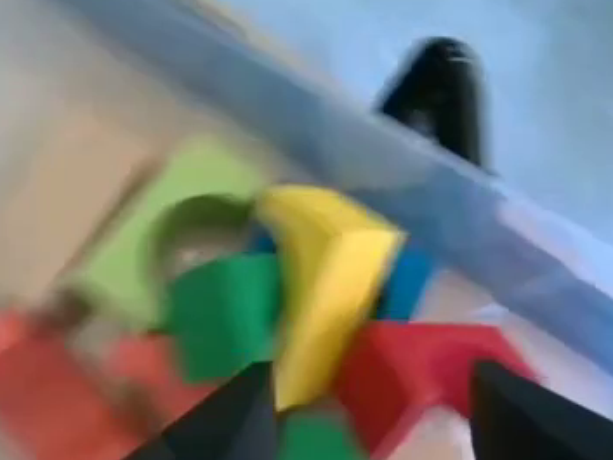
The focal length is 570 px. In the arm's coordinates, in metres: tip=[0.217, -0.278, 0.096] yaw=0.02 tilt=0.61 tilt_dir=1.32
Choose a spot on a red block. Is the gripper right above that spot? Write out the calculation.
Red block: at (405, 372)
Where the gripper would land: (309, 403)
Error right in the image ≈ 0.024 m
Error up in the image ≈ 0.008 m
Image right, in the arm's axes = (cos(yaw), sin(yaw)) = (cos(0.02), sin(0.02)) = (1.000, 0.020)
Image up, in the arm's axes = (-sin(yaw), cos(yaw)) = (-0.020, 1.000)
Move = error right * image right + error up * image up = 0.024 * (1.000, 0.020) + 0.008 * (-0.020, 1.000) = (0.024, 0.008) m
New position = tip + move = (0.217, -0.278) + (0.024, 0.008) = (0.241, -0.270) m
Length of the move = sqrt(0.024^2 + 0.008^2) = 0.025 m
Lined up (within 0.02 m)? 0.025 >= 0.02, so no
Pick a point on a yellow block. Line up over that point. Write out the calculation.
Yellow block: at (339, 242)
Where the gripper would land: (309, 403)
Error right in the image ≈ 0.003 m
Error up in the image ≈ 0.042 m
Image right, in the arm's axes = (cos(yaw), sin(yaw)) = (cos(0.02), sin(0.02)) = (1.000, 0.020)
Image up, in the arm's axes = (-sin(yaw), cos(yaw)) = (-0.020, 1.000)
Move = error right * image right + error up * image up = 0.003 * (1.000, 0.020) + 0.042 * (-0.020, 1.000) = (0.002, 0.042) m
New position = tip + move = (0.217, -0.278) + (0.002, 0.042) = (0.219, -0.236) m
Length of the move = sqrt(0.002^2 + 0.042^2) = 0.042 m
Lined up before the move (within 0.02 m)? 0.042 >= 0.02, so no
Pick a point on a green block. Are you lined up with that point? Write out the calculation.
Green block: at (223, 297)
Where the gripper would land: (309, 403)
Error right in the image ≈ -0.026 m
Error up in the image ≈ 0.027 m
Image right, in the arm's axes = (cos(yaw), sin(yaw)) = (cos(0.02), sin(0.02)) = (1.000, 0.020)
Image up, in the arm's axes = (-sin(yaw), cos(yaw)) = (-0.020, 1.000)
Move = error right * image right + error up * image up = -0.026 * (1.000, 0.020) + 0.027 * (-0.020, 1.000) = (-0.027, 0.026) m
New position = tip + move = (0.217, -0.278) + (-0.027, 0.026) = (0.190, -0.252) m
Length of the move = sqrt((-0.027)^2 + 0.026^2) = 0.037 m
Lined up (within 0.02 m)? 0.037 >= 0.02, so no
